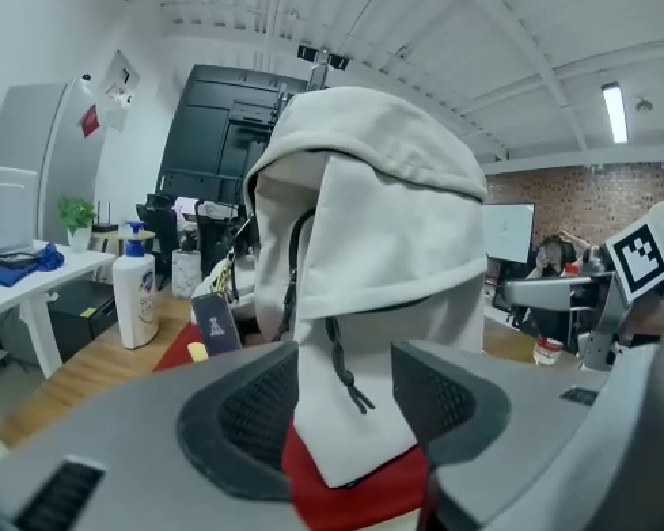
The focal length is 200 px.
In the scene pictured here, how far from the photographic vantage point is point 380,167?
0.662 ft

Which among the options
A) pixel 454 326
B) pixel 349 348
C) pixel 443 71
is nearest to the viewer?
pixel 349 348

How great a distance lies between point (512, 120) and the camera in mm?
2013

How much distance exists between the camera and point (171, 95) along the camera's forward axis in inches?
78.81

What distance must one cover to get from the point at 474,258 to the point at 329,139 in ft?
0.691

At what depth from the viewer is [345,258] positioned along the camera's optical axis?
6.63 inches

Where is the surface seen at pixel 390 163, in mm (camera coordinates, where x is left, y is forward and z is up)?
(-66, 210, 115)

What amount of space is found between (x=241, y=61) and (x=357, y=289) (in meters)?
3.426

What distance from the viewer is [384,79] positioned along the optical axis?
193.5 centimetres

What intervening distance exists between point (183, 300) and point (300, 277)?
1.467ft

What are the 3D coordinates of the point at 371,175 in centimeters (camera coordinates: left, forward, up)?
(-3.7, 18.0, 8.5)

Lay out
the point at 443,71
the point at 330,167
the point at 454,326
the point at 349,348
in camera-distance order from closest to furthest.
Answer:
the point at 330,167
the point at 349,348
the point at 454,326
the point at 443,71

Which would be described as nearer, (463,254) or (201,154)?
(463,254)

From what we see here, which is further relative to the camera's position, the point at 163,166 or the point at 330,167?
the point at 163,166

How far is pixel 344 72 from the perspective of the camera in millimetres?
1820

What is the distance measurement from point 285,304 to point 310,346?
1.98 inches

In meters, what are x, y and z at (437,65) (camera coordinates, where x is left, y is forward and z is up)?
(-1.215, 1.530, 2.273)

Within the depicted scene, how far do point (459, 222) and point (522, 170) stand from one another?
15.221 ft

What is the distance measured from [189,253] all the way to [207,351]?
36.2 cm

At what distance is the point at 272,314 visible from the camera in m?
0.215

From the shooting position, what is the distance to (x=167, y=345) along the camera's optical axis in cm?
29.6

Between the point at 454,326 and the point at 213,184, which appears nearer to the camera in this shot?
the point at 454,326

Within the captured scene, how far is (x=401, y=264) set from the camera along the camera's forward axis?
17.7 centimetres
